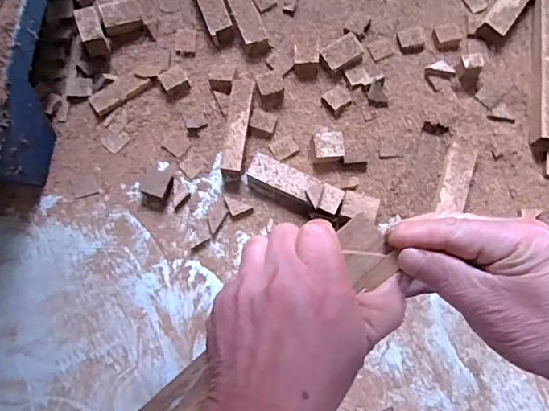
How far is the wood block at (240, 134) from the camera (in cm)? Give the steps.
Endpoints: (245, 74), (229, 182)
Real size: about 15.4 cm
Size in the image = sqrt((245 - 229)^2 + (182 - 74)^2) = 109 px
Focal length: about 460 px
Depth = focal length * real size / size in the image = 460 * 15.4 / 109 = 65.0 cm
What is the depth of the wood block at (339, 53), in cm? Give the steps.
Endpoints: (325, 65), (361, 43)
Real size: about 6.2 cm
Size in the image = sqrt((361 - 325)^2 + (65 - 43)^2) = 42 px
Depth = focal length * real size / size in the image = 460 * 6.2 / 42 = 67.9 cm
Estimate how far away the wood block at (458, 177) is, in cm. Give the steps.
Endpoints: (464, 143), (448, 213)
Real size: about 9.9 cm
Size in the image = sqrt((464 - 448)^2 + (213 - 143)^2) = 72 px
Depth = focal length * real size / size in the image = 460 * 9.9 / 72 = 63.2 cm
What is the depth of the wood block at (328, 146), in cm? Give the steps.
Endpoints: (313, 146), (344, 146)
Real size: about 4.5 cm
Size in the image = 344 - 313 = 31 px
Depth = focal length * real size / size in the image = 460 * 4.5 / 31 = 66.8 cm
